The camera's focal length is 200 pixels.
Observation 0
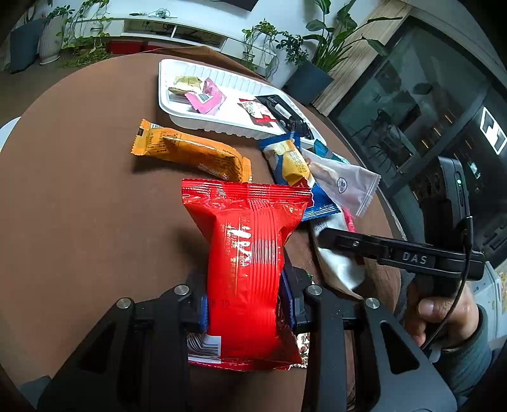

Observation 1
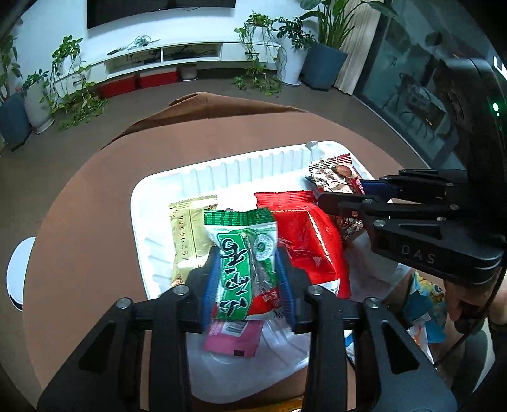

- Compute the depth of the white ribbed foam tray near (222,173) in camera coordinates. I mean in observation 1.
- Around 20.3 cm.
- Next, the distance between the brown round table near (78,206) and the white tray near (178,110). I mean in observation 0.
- Around 13.1 cm.
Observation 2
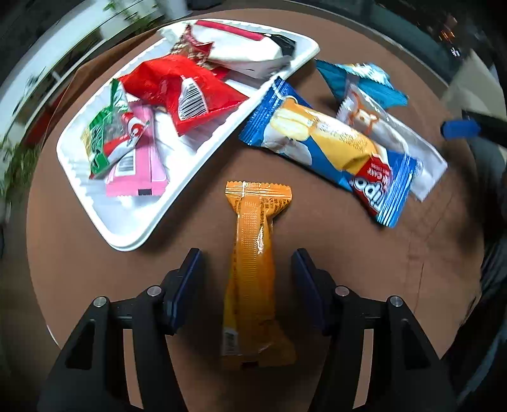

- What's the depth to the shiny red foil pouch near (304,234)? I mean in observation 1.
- It's roughly 13.5 cm from the lens.
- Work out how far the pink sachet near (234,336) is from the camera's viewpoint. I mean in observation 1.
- Roughly 12.7 cm.
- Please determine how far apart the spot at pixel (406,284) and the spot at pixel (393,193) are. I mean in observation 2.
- I get 9.4 cm.
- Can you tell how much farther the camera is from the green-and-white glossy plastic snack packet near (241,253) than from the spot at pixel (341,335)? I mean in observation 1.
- Something like 6.7 cm.
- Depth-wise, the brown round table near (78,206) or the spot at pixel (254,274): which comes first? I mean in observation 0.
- Going with the spot at pixel (254,274).
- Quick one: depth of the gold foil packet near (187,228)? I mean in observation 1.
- I'd say 15.4 cm.
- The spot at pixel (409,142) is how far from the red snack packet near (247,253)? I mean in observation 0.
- My estimate is 316.6 cm.
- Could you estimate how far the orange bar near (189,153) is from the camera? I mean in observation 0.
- Looks like 16.8 cm.
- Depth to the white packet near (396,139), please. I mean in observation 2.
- Roughly 11.6 cm from the viewpoint.
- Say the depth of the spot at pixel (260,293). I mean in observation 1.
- It's roughly 11.1 cm from the lens.
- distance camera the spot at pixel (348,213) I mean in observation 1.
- 13.2 cm from the camera.
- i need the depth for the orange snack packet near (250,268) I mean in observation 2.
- Depth: 10.9 cm.
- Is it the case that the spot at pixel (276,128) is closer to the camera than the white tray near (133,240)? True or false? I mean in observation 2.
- False
